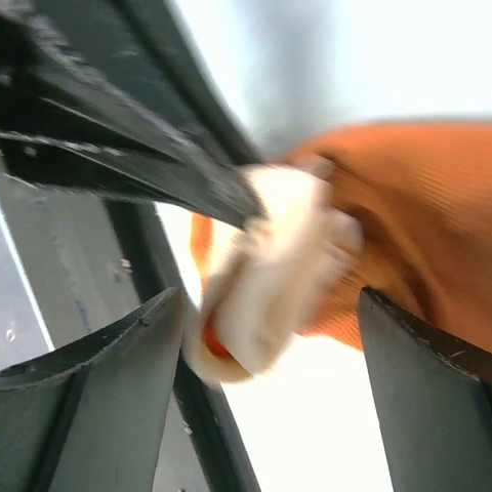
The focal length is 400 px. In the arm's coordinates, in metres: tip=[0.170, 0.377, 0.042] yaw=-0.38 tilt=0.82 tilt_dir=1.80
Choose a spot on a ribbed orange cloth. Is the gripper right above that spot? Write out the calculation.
Ribbed orange cloth: at (478, 214)
Going straight down, the gripper lands at: (265, 290)
Gap right in the image ≈ 0.067 m
Gap up in the image ≈ 0.032 m
Image right, in the arm's axes = (cos(yaw), sin(yaw)) = (cos(-0.38), sin(-0.38)) = (0.929, -0.371)
Image up, in the arm's axes = (-sin(yaw), cos(yaw)) = (0.371, 0.929)
Move = gap right × image right + gap up × image up = 0.067 × (0.929, -0.371) + 0.032 × (0.371, 0.929) = (0.074, 0.005) m
Target = tip + move = (0.170, 0.377) + (0.074, 0.005) = (0.244, 0.382) m
Distance to move = √(0.074² + 0.005²) = 0.074 m
Lined up (within 0.02 m)? 0.074 ≥ 0.02, so no
